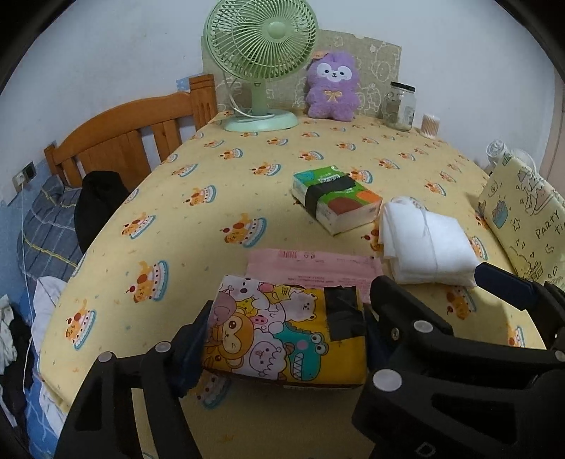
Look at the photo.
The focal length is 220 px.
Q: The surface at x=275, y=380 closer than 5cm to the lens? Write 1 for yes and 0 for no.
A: 0
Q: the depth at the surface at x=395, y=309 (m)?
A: About 0.08m.
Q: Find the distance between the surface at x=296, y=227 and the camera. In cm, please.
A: About 18cm.
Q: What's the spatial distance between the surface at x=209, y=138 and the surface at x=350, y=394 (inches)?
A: About 17in.
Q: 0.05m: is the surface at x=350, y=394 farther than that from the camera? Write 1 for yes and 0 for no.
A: 1
